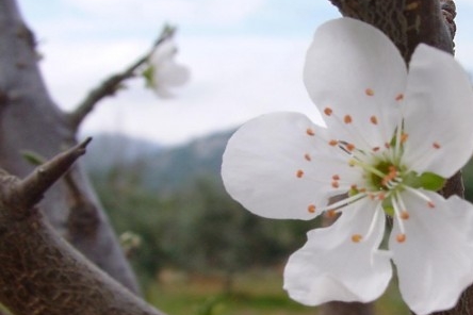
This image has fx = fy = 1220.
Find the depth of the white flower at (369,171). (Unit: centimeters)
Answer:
10.6
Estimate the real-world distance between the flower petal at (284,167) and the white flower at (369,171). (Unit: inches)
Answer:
0.3
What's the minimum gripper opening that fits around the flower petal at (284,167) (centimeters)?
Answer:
0.9
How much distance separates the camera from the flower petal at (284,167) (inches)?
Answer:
4.1
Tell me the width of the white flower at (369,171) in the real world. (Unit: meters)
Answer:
0.025
